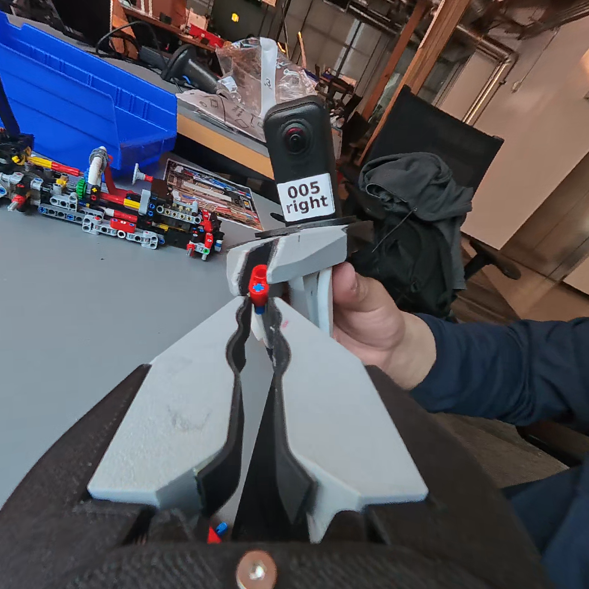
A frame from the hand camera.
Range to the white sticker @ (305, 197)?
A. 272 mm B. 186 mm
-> A
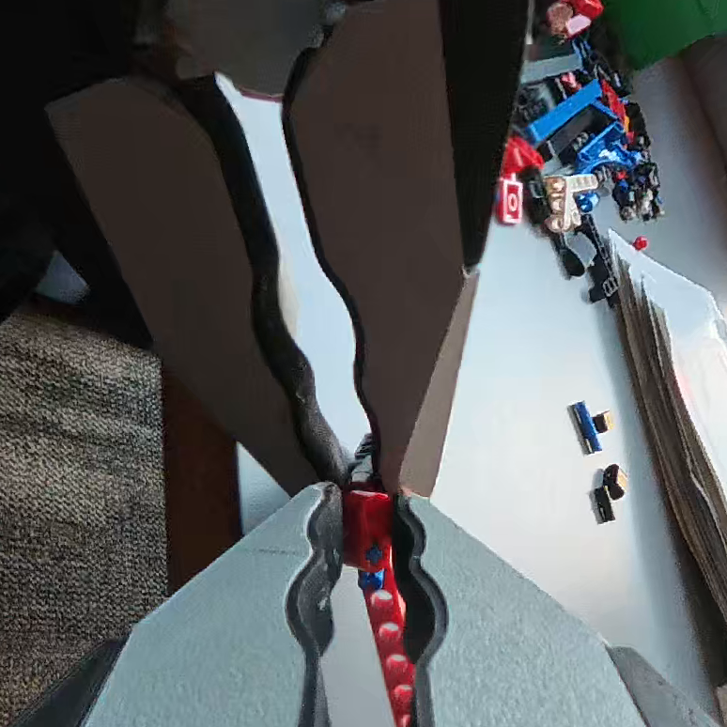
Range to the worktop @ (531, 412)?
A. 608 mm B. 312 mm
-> B
